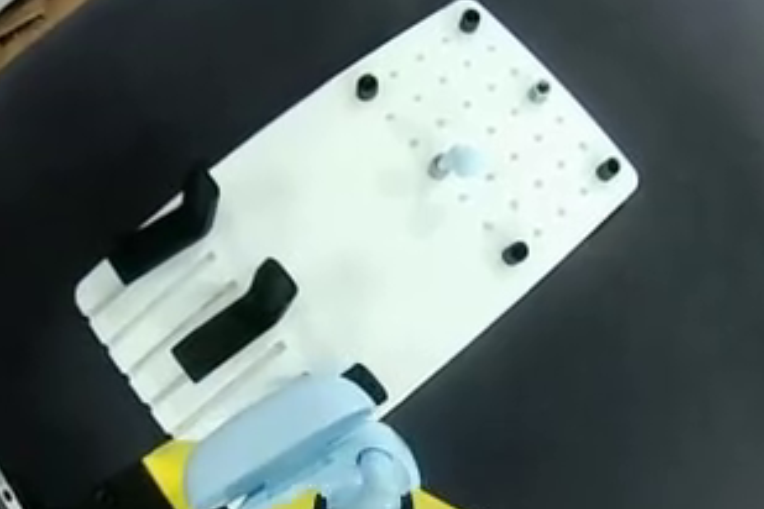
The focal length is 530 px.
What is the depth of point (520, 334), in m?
0.271
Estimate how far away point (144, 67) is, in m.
0.274
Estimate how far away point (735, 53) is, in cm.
30.3
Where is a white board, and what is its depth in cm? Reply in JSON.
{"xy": [391, 250], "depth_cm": 26.8}
